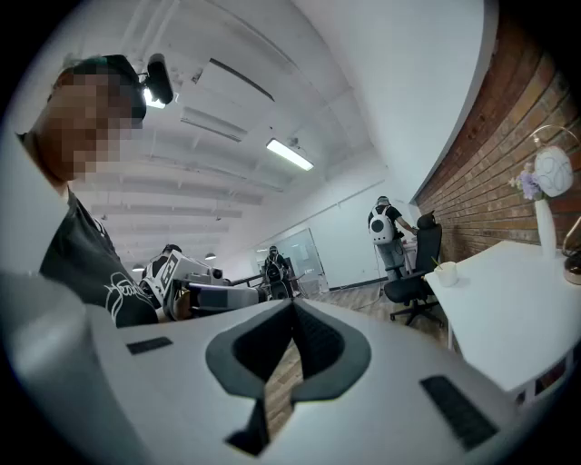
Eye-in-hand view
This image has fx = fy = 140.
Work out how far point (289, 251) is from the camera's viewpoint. About 4.42 m
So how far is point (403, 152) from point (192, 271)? About 2.21 m
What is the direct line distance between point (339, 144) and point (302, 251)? About 3.06 m
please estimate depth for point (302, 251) About 4.13 m
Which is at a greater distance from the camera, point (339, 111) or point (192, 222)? Point (192, 222)
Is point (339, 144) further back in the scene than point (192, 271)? Yes
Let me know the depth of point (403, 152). About 1.31 m
